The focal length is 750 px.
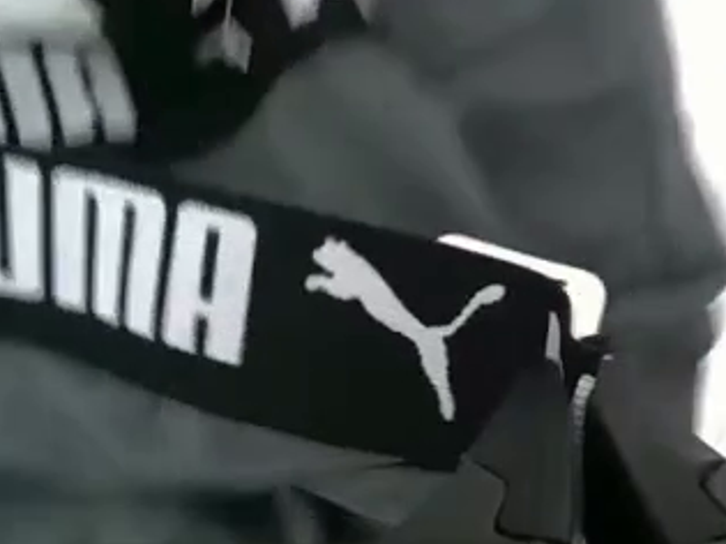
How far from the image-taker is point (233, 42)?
0.646ft

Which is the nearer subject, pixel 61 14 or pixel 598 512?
pixel 598 512

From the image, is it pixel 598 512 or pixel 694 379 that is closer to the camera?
pixel 598 512

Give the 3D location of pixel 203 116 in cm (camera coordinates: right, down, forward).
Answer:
(-3.9, -3.9, 19.8)

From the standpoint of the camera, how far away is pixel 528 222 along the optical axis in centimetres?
18.3

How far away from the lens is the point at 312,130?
0.636 ft

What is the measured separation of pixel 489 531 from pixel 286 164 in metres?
0.146

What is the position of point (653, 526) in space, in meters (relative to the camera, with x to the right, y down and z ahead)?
(0.025, 0.022, 0.062)

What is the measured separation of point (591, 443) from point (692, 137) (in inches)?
5.48

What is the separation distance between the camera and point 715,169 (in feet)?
0.619

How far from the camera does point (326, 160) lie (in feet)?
0.631

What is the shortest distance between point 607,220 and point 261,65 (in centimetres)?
9.6

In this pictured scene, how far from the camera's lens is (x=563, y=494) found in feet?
0.215

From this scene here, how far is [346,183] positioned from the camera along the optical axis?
0.625 ft

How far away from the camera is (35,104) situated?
0.199 metres

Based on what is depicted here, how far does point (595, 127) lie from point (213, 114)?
9.7cm

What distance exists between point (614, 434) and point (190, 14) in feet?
0.519

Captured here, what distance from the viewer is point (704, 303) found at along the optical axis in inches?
6.89

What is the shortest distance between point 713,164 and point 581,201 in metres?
0.041

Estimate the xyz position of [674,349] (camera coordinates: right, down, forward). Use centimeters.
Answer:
(7.6, 1.9, 17.3)

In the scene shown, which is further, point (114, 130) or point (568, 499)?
point (114, 130)
